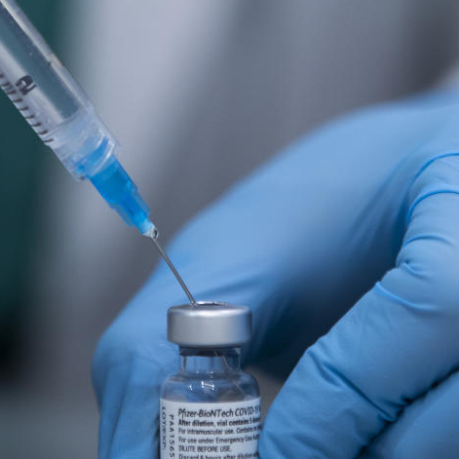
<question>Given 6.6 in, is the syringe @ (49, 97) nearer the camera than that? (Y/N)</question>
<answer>N</answer>
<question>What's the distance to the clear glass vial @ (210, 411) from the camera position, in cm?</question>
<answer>approximately 24.2 cm</answer>
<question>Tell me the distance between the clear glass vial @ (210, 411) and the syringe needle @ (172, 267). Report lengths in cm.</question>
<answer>approximately 3.6 cm</answer>
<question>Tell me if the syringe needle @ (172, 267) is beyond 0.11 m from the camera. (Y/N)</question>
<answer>Y</answer>
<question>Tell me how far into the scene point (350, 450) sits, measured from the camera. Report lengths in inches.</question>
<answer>approximately 9.8 in</answer>
